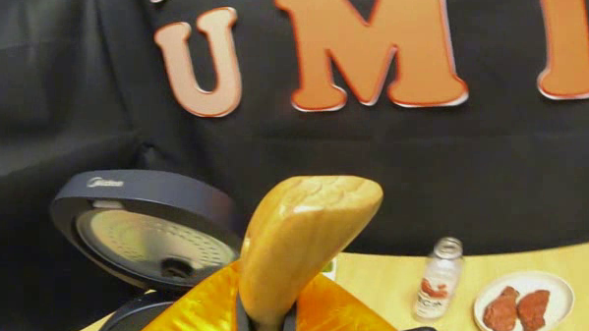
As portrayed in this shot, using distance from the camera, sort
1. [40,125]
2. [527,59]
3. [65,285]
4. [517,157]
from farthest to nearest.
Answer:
[65,285] > [40,125] > [517,157] > [527,59]

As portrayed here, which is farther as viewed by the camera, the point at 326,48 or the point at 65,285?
the point at 65,285

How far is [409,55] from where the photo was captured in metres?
0.536

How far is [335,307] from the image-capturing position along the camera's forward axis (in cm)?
10.9

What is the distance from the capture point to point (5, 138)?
63.0 centimetres

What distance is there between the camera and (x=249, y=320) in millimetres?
100

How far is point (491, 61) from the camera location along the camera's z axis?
47.3 centimetres

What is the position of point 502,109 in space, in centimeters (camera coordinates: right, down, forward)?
(39.8, -10.0, 49.7)

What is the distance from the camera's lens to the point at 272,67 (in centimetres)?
66.3

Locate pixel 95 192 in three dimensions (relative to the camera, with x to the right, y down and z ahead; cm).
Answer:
(-15.0, 2.9, 20.9)

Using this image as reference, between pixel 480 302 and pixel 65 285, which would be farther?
pixel 65 285

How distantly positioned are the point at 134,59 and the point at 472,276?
1.032m

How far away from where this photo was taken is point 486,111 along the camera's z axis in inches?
20.25

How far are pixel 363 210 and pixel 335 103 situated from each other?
58.0cm

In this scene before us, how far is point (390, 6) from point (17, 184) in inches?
42.77

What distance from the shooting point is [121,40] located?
740 millimetres

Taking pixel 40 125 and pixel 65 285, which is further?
pixel 65 285

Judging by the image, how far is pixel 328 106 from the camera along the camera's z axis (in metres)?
0.648

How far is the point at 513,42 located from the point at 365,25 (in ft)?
0.980

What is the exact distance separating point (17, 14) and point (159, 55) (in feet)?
1.766

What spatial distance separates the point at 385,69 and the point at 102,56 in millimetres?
802

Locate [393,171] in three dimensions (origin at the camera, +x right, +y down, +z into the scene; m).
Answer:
(0.209, 0.019, 0.645)

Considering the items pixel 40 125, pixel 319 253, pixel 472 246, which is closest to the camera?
pixel 319 253
